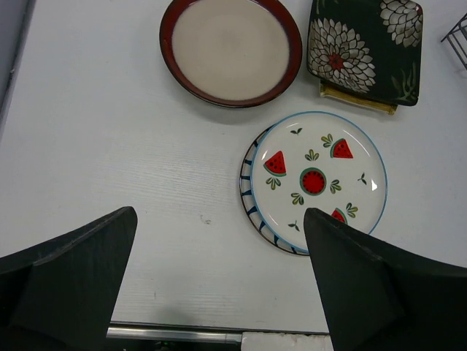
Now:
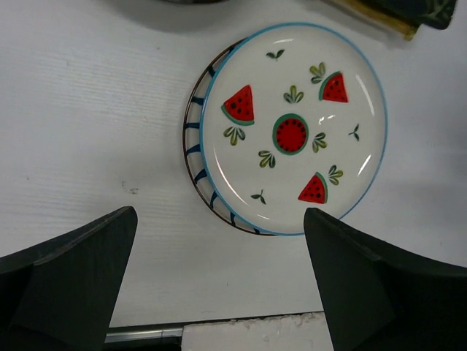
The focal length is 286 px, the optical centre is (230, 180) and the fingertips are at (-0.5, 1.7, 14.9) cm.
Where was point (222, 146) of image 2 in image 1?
[265, 190]
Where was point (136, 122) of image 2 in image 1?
[210, 177]
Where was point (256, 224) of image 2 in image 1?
[293, 244]
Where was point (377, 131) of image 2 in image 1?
[379, 177]
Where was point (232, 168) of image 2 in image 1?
[273, 205]
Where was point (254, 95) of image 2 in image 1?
[284, 157]
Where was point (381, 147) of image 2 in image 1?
[384, 188]
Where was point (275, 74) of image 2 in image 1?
[297, 143]
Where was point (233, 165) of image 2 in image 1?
[274, 203]
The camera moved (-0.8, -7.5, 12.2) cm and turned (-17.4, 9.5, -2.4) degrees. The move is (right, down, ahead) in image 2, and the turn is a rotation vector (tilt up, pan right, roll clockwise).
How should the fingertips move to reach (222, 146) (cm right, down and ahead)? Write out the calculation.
In image 1: (265, 190)
Lens distortion: small
With the camera's turn undone = (265, 190) rotated by (17.4, -9.5, 2.4) degrees = (219, 102)
Disparity in y = 102 - 146 = -44 px
Pixels from centre = 102 - 180 = -78 px
Depth = (focal length * move down - pixels from centre * move ahead) / disparity = (286 * (-7.5) - (-78) * 12.2) / (-44) = (-2145 - (-951.6)) / (-44) = -1193.4 / (-44) = 27.1 cm
Right of the camera = (x - centre x) * depth / focal length = (222 - 230) * 27.1 / 286 = -0.8 cm
Down from the camera = (y - centre y) * depth / focal length = (146 - 180) * 27.1 / 286 = -3.2 cm
Offset = (right, down, depth) - fingertips = (-0.8, -3.2, 27.1) - (-0.5, 1.7, 14.9) = (-0.3, -4.9, 12.2) cm
Would the fingertips close on that exact spot? no
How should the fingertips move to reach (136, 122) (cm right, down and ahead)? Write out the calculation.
In image 1: (210, 177)
Lens distortion: small
With the camera's turn undone = (210, 177) rotated by (17.4, -9.5, 2.4) degrees = (161, 84)
Disparity in y = 84 - 122 = -38 px
Pixels from centre = 84 - 180 = -96 px
Depth = (focal length * move down - pixels from centre * move ahead) / disparity = (286 * (-7.5) - (-96) * 12.2) / (-38) = (-2145 - (-1171.2)) / (-38) = -973.8 / (-38) = 25.6 cm
Right of the camera = (x - centre x) * depth / focal length = (136 - 230) * 25.6 / 286 = -8.4 cm
Down from the camera = (y - centre y) * depth / focal length = (122 - 180) * 25.6 / 286 = -5.2 cm
Offset = (right, down, depth) - fingertips = (-8.4, -5.2, 25.6) - (-0.5, 1.7, 14.9) = (-7.9, -6.9, 10.7) cm
Would the fingertips close on that exact spot? no
